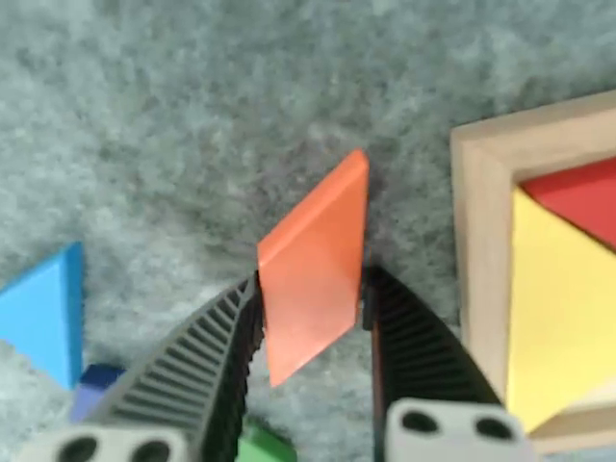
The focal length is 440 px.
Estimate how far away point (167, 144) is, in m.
0.093
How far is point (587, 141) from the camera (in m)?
0.082
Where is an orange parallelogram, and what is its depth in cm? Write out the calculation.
Pixel: (314, 269)
Opposite edges: (258, 263), (361, 271)
Size in the image = sqrt((361 - 258)**2 + (271 - 263)**2) = 103 px
Real size ~ 2.5 cm
Distance = focal length * real size / size in the image = 440 * 2.5 / 103 = 10.7 cm
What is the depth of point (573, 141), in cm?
8.2
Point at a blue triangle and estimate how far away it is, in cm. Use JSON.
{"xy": [42, 313], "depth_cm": 11.2}
